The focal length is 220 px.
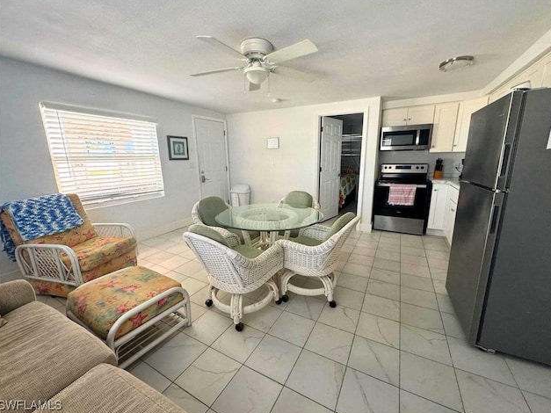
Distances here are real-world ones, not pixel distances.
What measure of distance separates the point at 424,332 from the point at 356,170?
16.9 ft

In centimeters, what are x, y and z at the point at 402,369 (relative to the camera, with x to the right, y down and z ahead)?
(81, 104, 141)

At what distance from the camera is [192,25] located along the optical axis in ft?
5.16

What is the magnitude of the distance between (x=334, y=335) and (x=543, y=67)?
2832 millimetres

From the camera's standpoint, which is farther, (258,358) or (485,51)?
(485,51)

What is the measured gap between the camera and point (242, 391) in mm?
1290

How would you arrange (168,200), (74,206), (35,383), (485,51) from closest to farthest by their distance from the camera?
(35,383) → (485,51) → (74,206) → (168,200)

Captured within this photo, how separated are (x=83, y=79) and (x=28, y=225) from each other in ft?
6.03

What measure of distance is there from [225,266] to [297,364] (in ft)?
2.63

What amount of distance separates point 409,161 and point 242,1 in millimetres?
3865

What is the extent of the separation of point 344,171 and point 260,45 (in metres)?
4.60

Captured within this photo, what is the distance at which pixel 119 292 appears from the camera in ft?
5.06

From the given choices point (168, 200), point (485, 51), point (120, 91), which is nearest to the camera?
point (485, 51)

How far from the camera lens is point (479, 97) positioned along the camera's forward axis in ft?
10.7

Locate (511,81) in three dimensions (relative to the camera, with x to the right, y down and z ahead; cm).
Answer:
(263, -139, 245)

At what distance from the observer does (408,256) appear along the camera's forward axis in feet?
9.75

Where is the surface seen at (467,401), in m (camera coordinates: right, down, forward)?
(1.06, 1.07, 1.21)

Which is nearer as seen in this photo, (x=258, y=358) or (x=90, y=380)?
(x=90, y=380)

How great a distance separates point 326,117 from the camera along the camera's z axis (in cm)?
411

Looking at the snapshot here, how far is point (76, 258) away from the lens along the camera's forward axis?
1.99 metres

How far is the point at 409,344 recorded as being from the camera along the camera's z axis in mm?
1594

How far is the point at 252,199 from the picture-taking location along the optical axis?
201 inches

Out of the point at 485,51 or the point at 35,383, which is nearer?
the point at 35,383
